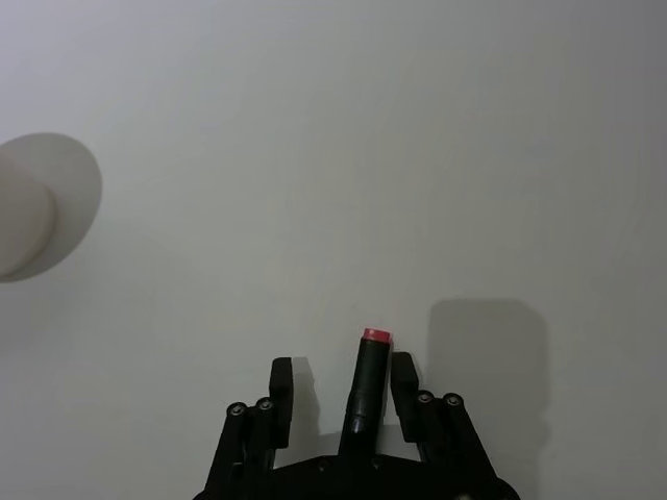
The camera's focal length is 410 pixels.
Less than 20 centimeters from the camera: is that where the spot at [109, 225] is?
no

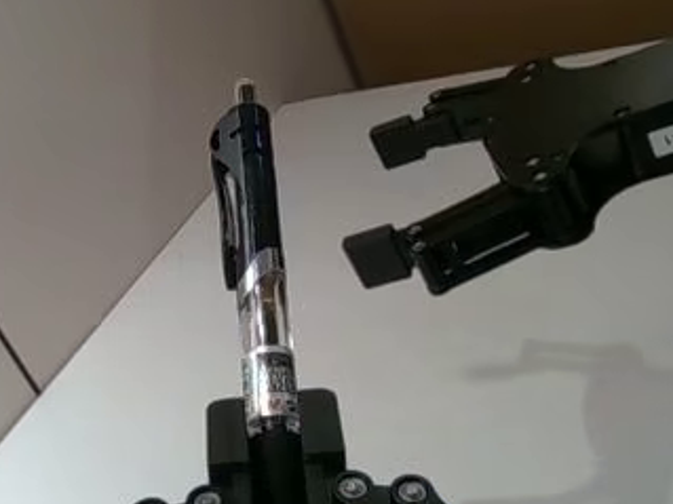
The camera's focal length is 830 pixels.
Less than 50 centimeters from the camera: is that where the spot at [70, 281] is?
no

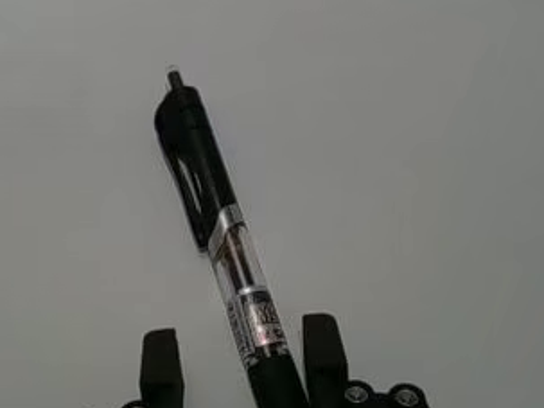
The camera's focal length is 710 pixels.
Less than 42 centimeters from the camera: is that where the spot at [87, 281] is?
yes

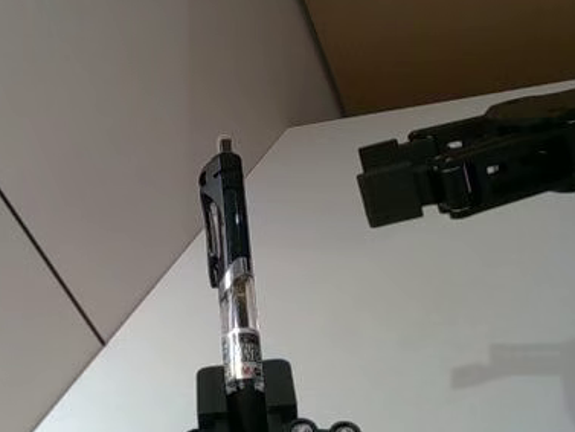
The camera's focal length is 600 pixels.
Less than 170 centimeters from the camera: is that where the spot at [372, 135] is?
yes

